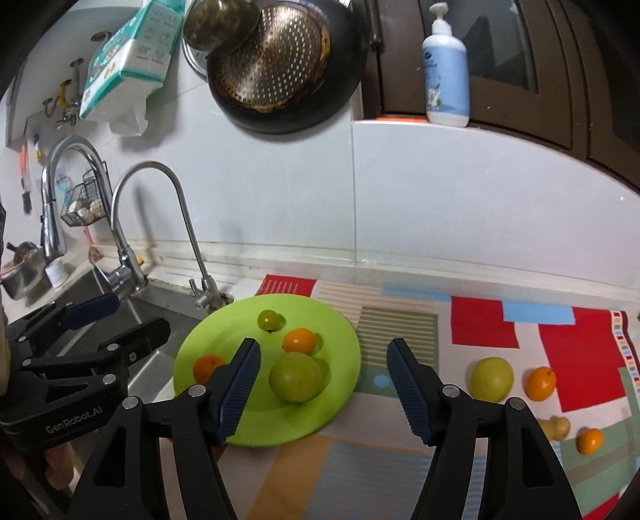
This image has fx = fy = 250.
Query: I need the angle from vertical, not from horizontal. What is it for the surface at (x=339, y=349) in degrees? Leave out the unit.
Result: 74
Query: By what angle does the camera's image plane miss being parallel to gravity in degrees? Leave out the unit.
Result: 30
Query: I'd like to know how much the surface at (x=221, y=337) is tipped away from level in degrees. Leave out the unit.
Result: 18
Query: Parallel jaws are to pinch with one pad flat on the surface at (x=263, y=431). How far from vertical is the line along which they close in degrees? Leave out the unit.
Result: 17
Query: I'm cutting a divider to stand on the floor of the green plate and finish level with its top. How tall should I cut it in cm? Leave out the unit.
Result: 1.6
